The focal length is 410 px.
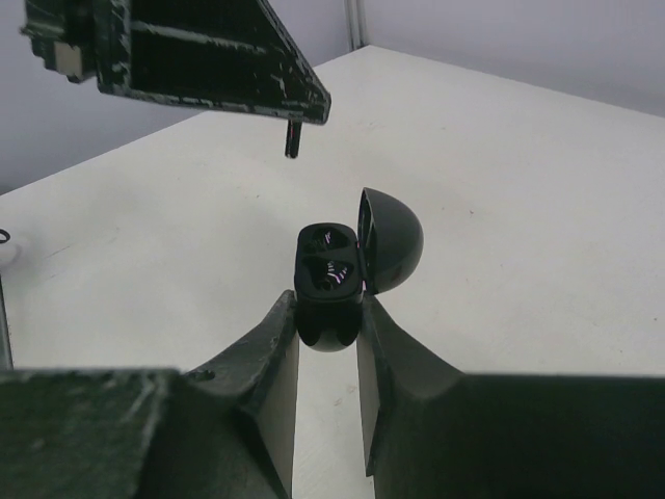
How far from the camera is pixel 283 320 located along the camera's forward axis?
0.367 feet

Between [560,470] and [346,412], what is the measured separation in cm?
25.7

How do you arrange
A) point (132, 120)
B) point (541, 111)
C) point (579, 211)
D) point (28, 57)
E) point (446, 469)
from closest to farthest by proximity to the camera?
point (446, 469) → point (579, 211) → point (541, 111) → point (28, 57) → point (132, 120)

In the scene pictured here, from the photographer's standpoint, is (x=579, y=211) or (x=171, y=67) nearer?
(x=171, y=67)

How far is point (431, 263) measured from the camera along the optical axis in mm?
356

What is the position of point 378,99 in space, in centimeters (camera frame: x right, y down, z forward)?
(6.8, -23.4, 61.6)

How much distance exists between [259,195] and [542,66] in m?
0.45

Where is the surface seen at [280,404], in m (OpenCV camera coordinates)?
(-0.012, 0.032, 0.086)

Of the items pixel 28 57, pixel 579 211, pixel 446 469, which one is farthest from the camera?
pixel 28 57

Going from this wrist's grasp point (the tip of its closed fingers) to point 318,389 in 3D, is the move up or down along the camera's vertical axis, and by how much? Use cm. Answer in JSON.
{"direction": "down", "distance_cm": 7.9}

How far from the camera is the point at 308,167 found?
0.50 meters

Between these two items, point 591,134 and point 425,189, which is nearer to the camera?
point 425,189

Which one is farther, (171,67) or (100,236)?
(100,236)

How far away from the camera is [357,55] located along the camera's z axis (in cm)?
77.5

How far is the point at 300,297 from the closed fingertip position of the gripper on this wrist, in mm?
33

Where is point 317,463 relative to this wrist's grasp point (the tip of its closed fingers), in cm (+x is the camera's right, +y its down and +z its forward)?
(-0.9, 11.2, 9.9)

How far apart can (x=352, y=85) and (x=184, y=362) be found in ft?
1.73

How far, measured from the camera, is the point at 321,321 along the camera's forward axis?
0.385 ft

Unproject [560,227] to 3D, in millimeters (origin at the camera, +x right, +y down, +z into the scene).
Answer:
(207, -23, 368)

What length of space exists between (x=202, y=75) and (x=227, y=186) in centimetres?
35.4

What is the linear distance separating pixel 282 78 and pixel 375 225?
3.17 inches

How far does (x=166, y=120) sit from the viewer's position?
720mm

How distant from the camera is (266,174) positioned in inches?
19.72

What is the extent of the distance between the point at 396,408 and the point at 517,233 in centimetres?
34.5

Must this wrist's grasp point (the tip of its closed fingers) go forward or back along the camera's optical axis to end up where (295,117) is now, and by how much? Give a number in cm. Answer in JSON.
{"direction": "forward", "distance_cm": 1.9}

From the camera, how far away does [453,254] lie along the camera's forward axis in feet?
1.18

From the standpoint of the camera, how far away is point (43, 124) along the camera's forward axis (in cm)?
61.6
